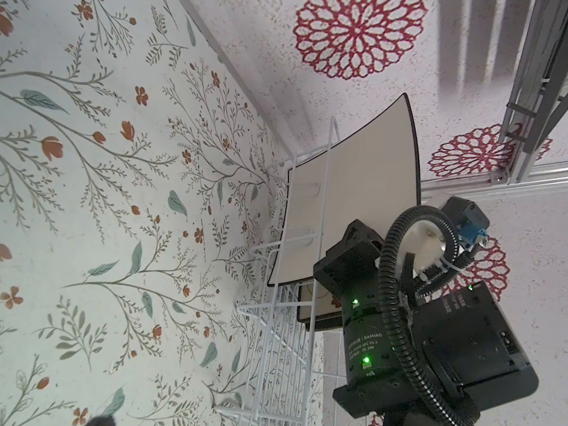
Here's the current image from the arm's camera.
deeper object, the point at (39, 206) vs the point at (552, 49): the point at (552, 49)
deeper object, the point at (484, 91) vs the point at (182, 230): the point at (484, 91)
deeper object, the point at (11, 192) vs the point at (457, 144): the point at (457, 144)
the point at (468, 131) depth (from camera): 678 mm
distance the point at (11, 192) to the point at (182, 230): 162 mm
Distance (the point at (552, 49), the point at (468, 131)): 332 mm
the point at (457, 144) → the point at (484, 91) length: 145 mm
